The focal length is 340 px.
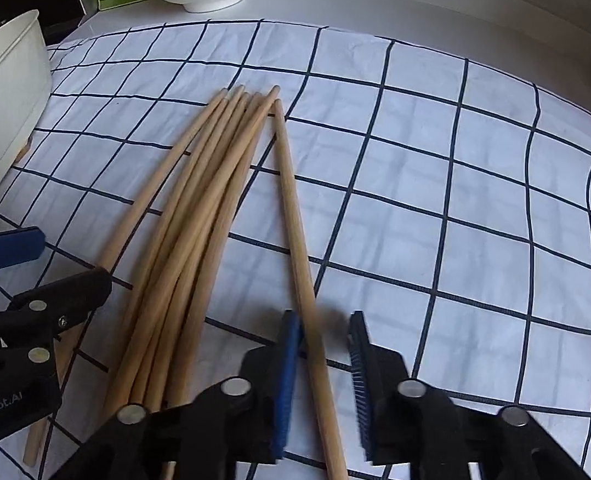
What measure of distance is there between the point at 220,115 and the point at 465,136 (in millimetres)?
142

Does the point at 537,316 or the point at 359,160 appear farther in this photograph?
the point at 359,160

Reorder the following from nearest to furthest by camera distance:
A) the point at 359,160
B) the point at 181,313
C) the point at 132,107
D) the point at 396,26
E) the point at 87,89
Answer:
the point at 181,313 < the point at 359,160 < the point at 132,107 < the point at 87,89 < the point at 396,26

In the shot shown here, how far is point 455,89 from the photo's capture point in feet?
0.543

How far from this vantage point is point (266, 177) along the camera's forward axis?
16.4cm

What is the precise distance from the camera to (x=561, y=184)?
15.0cm

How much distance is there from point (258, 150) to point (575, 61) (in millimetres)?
363

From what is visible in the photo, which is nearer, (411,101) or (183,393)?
(183,393)

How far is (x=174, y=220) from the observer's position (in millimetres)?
148

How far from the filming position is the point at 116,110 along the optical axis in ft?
0.663

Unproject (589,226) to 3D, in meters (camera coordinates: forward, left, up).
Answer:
(0.138, -0.166, 0.009)

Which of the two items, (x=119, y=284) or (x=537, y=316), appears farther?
(x=119, y=284)

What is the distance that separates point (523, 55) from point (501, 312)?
0.268 metres

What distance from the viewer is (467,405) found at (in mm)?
107

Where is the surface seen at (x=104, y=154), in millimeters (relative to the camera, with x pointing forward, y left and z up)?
(182, 120, 53)

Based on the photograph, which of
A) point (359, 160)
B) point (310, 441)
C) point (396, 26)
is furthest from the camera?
point (396, 26)

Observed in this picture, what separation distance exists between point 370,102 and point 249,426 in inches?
6.98

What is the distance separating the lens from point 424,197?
0.502 ft

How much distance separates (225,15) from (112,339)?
0.299 metres

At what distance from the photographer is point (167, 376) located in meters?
0.118

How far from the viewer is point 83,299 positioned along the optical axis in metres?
0.116

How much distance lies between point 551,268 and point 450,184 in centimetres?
6.7

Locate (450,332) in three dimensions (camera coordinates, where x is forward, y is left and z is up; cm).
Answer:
(12.2, -6.2, -3.7)
